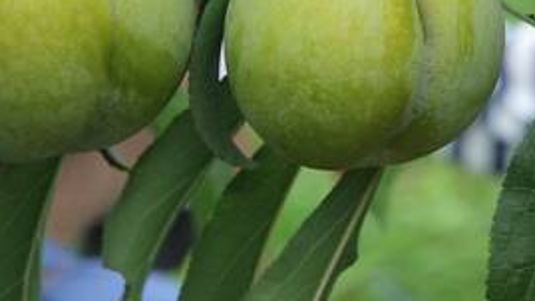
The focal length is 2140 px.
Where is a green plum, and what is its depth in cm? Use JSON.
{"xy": [362, 40], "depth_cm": 37.9}
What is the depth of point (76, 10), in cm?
39.1
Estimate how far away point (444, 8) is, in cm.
39.4
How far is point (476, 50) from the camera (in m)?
0.397
